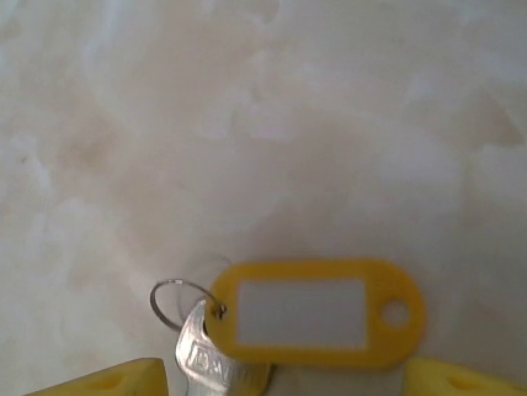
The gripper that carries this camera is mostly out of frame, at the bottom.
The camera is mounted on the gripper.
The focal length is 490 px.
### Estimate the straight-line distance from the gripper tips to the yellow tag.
Approximately 2 cm.

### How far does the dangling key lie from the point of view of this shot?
Around 11 cm.

